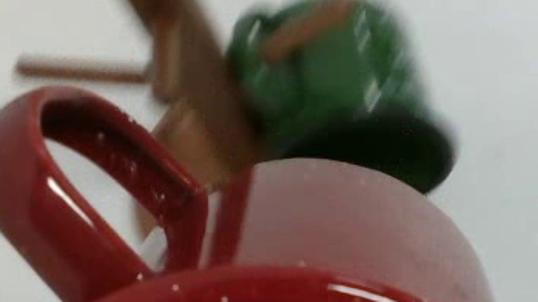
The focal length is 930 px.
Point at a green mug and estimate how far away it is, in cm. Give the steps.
Pixel: (324, 67)
Endpoints: (265, 133), (415, 69)
Apparent size = √((415 - 265)² + (133 - 69)²) = 163 px
True size ≈ 6.8 cm
Depth = focal length × true size / apparent size = 930 × 6.8 / 163 = 38.8 cm
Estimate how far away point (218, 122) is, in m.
0.379
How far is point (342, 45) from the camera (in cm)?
37.9
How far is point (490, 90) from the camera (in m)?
0.526
